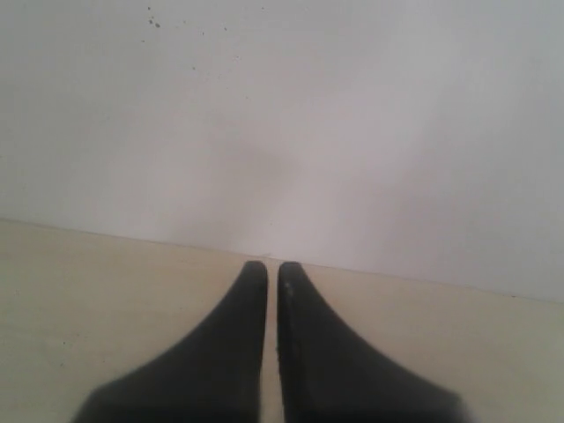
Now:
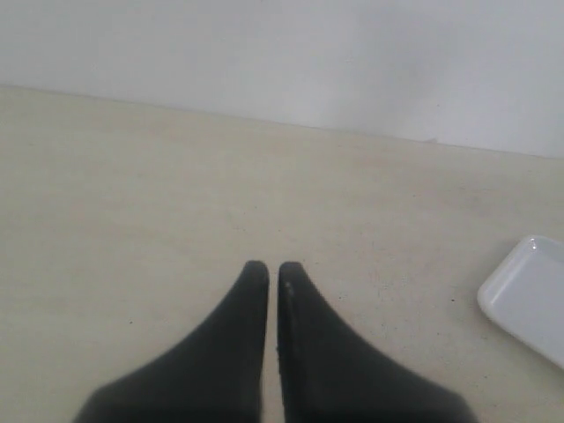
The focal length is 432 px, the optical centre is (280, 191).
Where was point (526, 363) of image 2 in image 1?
out of view
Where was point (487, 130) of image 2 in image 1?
[319, 254]
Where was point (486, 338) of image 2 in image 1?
out of view
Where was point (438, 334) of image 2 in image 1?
out of view
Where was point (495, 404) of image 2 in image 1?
out of view
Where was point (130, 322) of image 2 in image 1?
out of view
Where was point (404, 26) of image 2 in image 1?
[247, 164]
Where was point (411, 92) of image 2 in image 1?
[254, 219]
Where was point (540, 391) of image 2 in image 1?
out of view
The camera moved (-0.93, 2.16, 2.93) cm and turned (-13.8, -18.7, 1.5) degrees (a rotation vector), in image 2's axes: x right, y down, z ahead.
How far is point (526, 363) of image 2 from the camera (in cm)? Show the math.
Same point in image 1: out of view, so can't triangulate
Depth ≈ 35.1 cm
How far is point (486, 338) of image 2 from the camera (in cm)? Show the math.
Same point in image 1: out of view, so can't triangulate
Depth ≈ 36.7 cm
